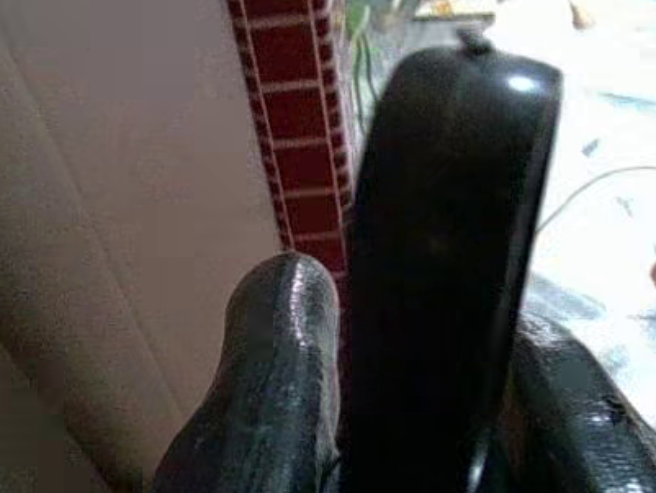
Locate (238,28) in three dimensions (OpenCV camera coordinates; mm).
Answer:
(-66, -160, 500)

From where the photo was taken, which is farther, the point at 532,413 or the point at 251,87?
the point at 251,87

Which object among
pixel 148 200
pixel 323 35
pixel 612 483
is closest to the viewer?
pixel 612 483

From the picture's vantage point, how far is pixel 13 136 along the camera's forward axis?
1.930ft

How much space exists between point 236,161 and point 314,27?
0.462 ft

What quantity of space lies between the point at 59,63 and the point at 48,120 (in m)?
0.06

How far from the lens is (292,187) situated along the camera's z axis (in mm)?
590

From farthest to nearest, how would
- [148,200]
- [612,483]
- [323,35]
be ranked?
[148,200] → [323,35] → [612,483]

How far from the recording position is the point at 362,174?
0.204 ft

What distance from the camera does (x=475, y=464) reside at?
0.06 meters

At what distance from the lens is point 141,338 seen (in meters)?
0.76

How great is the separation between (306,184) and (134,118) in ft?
0.50

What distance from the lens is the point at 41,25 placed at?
0.52 metres

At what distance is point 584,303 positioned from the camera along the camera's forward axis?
3.764 feet

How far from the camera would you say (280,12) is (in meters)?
0.49

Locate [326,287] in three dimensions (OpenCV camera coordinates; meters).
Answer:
(0.000, 0.006, 0.088)

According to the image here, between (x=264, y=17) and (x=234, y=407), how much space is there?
1.533 ft

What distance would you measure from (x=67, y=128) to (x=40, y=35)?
8.2 cm

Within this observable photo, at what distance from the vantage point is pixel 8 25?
0.52m

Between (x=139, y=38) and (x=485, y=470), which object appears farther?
(x=139, y=38)

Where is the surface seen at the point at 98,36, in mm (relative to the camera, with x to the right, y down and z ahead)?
(-173, -158, 518)

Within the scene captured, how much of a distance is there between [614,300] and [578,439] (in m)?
1.19

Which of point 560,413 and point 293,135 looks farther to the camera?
point 293,135
